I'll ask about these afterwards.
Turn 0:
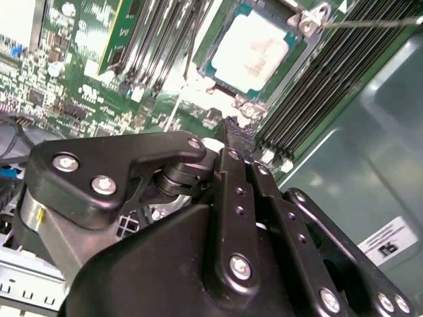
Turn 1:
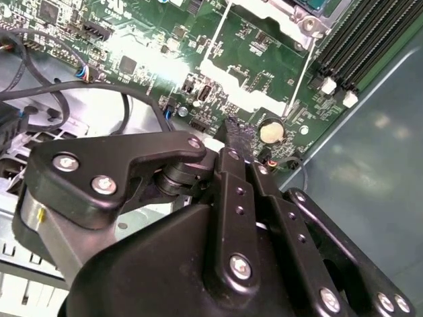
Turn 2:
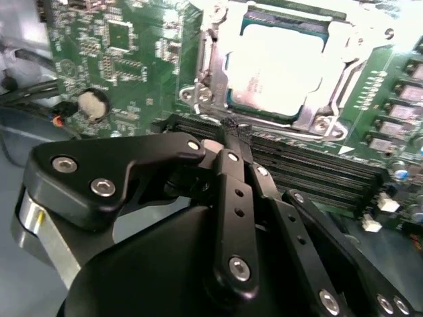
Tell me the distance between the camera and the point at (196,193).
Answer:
11.2 cm
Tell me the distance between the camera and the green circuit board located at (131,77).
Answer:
17.0 cm
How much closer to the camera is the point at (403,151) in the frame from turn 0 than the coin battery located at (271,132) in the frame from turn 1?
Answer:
6.3 cm
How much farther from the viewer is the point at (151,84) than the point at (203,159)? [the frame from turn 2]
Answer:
5.2 cm
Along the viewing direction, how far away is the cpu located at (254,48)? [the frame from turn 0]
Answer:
18.1 cm
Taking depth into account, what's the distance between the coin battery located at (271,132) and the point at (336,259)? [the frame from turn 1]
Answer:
13.3 cm
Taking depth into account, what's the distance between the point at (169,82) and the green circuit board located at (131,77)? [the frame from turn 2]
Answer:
2.6 cm
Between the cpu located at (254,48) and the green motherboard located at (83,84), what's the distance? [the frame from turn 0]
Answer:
13.4 cm
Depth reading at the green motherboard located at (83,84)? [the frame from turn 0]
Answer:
20.8 cm
